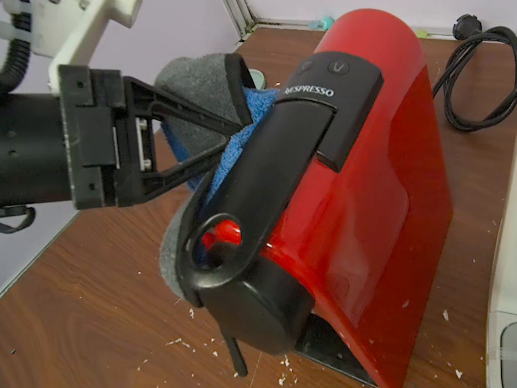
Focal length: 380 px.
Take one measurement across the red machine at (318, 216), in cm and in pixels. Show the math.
Actual size ≈ 20.9 cm
Edges: (278, 353), (379, 11)
Size in pixels = √((379 − 278)² + (353 − 11)²) = 357 px
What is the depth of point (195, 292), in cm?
18.3
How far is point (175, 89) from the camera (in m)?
0.24
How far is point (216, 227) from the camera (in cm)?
17.7
